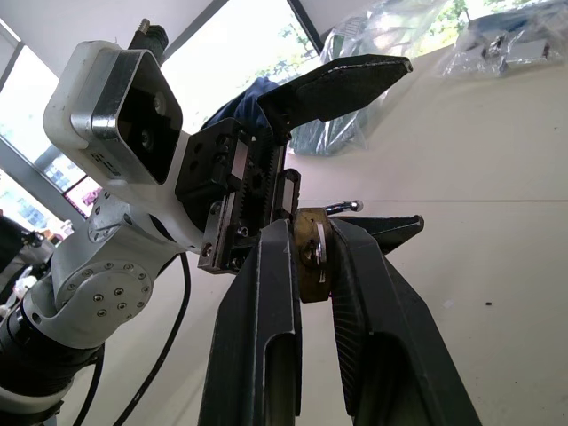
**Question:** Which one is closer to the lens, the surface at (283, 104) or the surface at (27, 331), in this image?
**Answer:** the surface at (283, 104)

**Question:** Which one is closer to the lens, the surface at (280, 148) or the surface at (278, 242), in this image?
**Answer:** the surface at (278, 242)

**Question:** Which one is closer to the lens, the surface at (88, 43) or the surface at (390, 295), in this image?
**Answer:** the surface at (390, 295)

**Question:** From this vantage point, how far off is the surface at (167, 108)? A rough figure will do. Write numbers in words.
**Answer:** one hundred thirty-five millimetres

